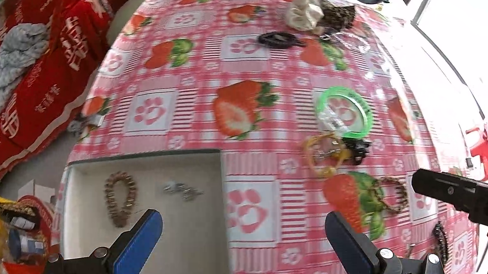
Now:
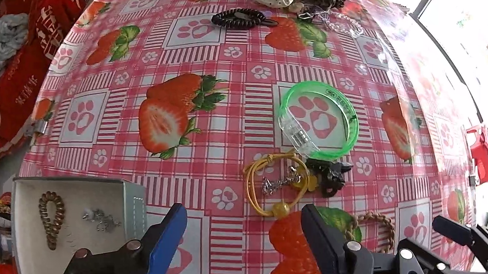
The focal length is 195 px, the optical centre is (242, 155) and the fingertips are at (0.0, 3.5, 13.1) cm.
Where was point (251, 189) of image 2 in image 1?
[309, 158]
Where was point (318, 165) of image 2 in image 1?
[348, 142]
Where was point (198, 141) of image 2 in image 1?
[265, 127]
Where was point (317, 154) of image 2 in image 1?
[348, 134]
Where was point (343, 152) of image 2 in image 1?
[363, 135]
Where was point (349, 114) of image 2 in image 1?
[365, 110]
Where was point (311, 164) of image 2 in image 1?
[345, 141]
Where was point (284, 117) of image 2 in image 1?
[322, 111]
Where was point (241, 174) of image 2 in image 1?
[299, 149]
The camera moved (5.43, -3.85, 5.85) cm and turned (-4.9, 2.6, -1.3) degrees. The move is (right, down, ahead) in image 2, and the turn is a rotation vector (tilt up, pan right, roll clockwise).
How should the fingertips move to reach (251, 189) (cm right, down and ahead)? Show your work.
In image 1: (309, 158)
Lens distortion: small
With the camera's turn undone = (309, 158) rotated by (4.9, -2.6, 1.3) degrees = (299, 143)
Parallax in x = 299 - 251 = 48 px
Pixels from centre = 299 - 242 = 57 px
Depth = (focal length * move right - pixels from centre * move ahead) / parallax = (195 * 5.43 - 57 * 5.85) / 48 = (1058.85 - 333.45) / 48 = 725.4 / 48 = 15.1 cm
Right of the camera = (x - centre x) * depth / focal length = (251 - 242) * 15.1 / 195 = 0.7 cm
Down from the camera = (y - centre y) * depth / focal length = (189 - 155) * 15.1 / 195 = 2.6 cm
Offset = (right, down, depth) - fingertips = (0.7, 2.6, 15.1) - (0.0, 3.5, 13.1) = (0.7, -0.9, 2.0) cm
Between the fingers? no
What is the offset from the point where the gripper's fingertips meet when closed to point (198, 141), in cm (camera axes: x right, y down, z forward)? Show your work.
In image 1: (265, 127)
Lens distortion: small
With the camera's turn undone = (265, 127) rotated by (4.9, -2.6, 1.3) degrees = (257, 110)
Parallax in x = 257 - 198 = 59 px
Pixels from centre = 257 - 242 = 15 px
Depth = (focal length * move right - pixels from centre * move ahead) / parallax = (195 * 5.43 - 15 * 5.85) / 59 = (1058.85 - 87.75) / 59 = 971.1 / 59 = 16.5 cm
Right of the camera = (x - centre x) * depth / focal length = (198 - 242) * 16.5 / 195 = -3.7 cm
Down from the camera = (y - centre y) * depth / focal length = (141 - 155) * 16.5 / 195 = -1.2 cm
Offset = (right, down, depth) - fingertips = (-3.7, -1.2, 16.5) - (0.0, 3.5, 13.1) = (-3.7, -4.7, 3.4) cm
Between the fingers? no
